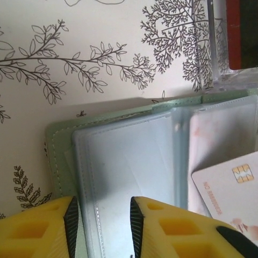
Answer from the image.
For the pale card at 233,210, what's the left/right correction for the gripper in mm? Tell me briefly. 82 millimeters to the right.
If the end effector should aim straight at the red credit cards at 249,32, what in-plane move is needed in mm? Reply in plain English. Needs 90 millimeters to the right and 70 millimeters up to point at the red credit cards at 249,32.
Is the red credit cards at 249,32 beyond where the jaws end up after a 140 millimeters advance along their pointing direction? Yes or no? No
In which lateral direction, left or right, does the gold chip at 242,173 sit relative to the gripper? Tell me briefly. Right.
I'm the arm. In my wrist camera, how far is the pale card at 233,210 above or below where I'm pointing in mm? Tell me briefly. Roughly 31 millimeters down.
